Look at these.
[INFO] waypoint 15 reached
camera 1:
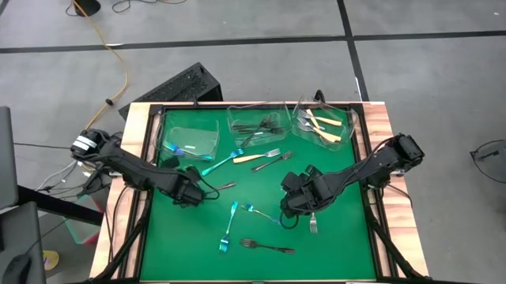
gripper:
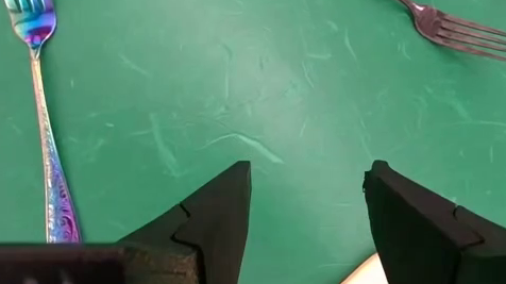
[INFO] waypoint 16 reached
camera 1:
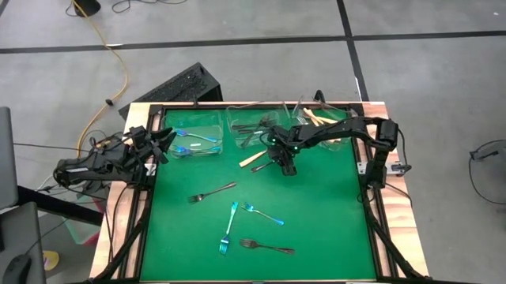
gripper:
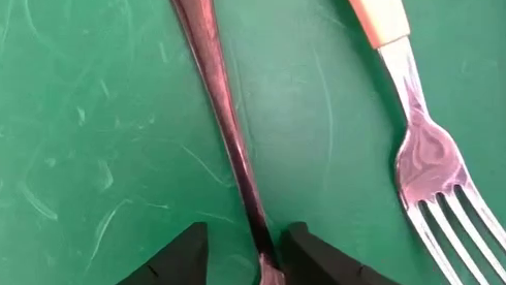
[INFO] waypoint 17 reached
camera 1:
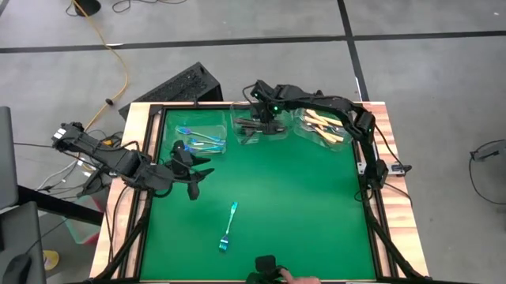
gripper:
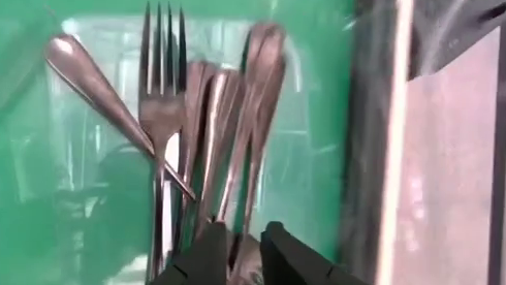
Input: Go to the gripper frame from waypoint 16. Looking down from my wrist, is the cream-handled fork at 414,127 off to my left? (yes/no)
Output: No
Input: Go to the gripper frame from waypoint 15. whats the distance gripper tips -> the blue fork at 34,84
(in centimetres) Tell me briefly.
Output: About 18.0 cm from the blue fork at 34,84.
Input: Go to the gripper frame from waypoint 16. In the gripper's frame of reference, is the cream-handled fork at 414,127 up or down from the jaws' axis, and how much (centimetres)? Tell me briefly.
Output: A correction of 3.7 cm up.
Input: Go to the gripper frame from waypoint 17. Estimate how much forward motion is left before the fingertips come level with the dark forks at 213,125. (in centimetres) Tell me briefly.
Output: 8.7 cm forward.
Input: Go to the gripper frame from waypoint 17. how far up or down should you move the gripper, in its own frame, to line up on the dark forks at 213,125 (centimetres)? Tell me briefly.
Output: 1.9 cm up in the wrist view.
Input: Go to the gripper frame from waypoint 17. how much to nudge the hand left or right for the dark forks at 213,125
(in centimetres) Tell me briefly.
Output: Just about 1.0 cm left.
